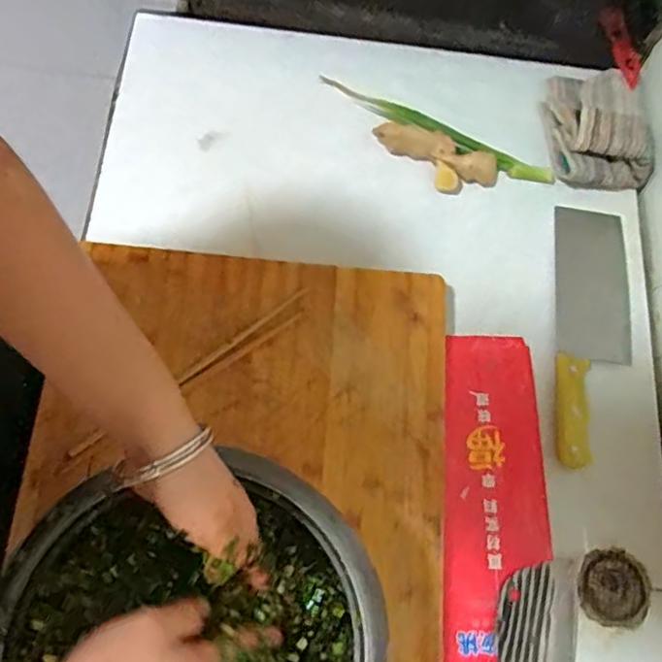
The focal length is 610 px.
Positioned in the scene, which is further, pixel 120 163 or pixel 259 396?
pixel 120 163

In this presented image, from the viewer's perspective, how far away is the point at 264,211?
67.7 centimetres

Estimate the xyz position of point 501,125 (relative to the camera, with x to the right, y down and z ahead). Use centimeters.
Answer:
(19.6, -23.7, 69.8)

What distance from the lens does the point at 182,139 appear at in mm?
687

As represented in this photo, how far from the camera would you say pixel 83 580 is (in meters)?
0.400

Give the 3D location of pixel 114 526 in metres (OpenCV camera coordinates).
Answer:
(-0.155, 0.140, 0.434)

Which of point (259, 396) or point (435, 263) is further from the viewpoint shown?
point (435, 263)

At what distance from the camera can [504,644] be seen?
1.746 ft

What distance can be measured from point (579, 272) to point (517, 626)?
369 mm

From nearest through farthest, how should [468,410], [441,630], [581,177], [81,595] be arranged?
[81,595], [441,630], [468,410], [581,177]

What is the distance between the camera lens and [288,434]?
1.839 feet

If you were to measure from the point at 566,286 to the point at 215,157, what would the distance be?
16.39 inches

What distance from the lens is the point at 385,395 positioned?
0.581 metres

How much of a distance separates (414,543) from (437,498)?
4.5 centimetres

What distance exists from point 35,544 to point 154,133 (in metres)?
0.462

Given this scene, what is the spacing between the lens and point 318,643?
445mm

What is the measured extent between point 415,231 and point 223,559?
422 millimetres

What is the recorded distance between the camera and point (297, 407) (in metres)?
0.569

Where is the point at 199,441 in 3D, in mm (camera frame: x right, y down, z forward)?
(-79, 66, 362)

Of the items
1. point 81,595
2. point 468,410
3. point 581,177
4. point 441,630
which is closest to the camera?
point 81,595

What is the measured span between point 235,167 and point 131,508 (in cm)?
39.5

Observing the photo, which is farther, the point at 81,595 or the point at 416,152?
the point at 416,152

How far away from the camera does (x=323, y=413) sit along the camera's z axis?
0.568 meters
